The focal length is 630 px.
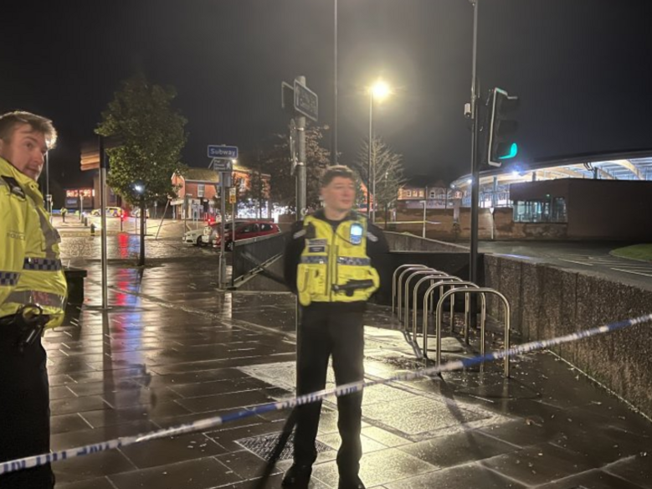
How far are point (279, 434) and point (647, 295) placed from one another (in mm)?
3448

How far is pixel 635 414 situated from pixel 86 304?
9809 millimetres

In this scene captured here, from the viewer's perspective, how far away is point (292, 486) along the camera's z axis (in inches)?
156

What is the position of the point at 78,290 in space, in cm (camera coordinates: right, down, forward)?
(-463, 87, 1172)

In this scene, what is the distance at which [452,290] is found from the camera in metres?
7.41

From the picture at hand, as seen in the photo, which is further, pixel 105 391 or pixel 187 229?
pixel 187 229

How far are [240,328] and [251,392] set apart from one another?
3632mm

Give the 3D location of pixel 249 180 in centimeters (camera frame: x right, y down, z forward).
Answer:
(-727, -611, 5986)

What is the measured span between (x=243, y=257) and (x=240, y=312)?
458 centimetres

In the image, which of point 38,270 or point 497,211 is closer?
point 38,270

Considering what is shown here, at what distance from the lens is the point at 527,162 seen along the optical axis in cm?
6454

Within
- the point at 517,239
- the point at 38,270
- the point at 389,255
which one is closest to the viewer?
the point at 38,270

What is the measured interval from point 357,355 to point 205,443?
1.49 metres

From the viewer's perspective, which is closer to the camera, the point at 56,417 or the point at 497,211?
the point at 56,417

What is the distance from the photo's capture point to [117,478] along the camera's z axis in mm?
4013

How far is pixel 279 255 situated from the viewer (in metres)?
20.1

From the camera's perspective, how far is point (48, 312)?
9.21 feet

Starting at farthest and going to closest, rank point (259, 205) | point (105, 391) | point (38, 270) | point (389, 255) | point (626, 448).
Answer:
point (259, 205)
point (389, 255)
point (105, 391)
point (626, 448)
point (38, 270)

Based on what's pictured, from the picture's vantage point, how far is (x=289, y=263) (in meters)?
4.21

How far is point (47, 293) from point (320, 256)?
5.63 feet

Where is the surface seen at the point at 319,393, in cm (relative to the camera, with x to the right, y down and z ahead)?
(-4, 93, 392)

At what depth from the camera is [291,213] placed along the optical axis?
47.0 meters

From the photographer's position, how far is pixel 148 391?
608cm
